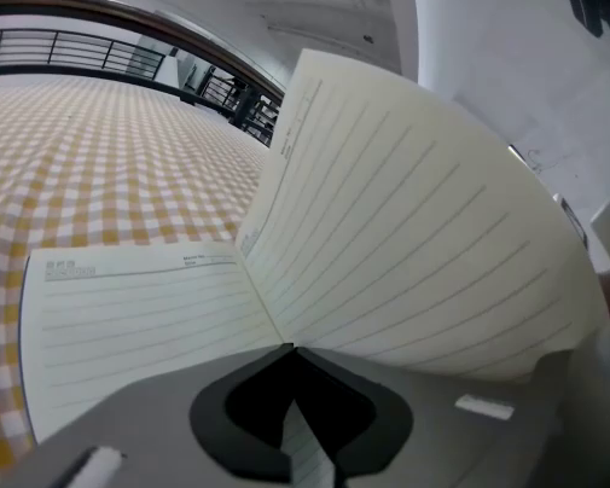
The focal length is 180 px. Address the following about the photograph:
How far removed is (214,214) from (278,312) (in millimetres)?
121

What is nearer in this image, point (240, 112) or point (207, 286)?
point (207, 286)

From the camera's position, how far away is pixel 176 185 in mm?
166

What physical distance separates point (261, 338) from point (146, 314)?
7.8 centimetres

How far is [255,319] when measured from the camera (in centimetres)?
12.7

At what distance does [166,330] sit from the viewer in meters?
0.081

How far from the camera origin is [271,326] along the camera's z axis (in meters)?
0.131

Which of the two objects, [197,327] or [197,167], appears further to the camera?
[197,167]

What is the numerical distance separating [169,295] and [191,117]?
0.476 meters

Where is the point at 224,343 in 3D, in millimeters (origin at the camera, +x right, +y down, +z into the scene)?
(-51, 63, 99)

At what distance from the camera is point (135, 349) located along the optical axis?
0.063 meters

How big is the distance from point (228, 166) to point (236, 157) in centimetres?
6.6

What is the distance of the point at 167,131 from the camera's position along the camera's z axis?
23.5 cm

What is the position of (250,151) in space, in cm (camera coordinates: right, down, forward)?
(-13.8, -24.3, 43.8)

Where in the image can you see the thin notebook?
(416, 231)

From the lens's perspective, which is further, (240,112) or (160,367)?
(240,112)

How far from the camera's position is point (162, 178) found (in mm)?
157

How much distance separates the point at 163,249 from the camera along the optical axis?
0.112 m
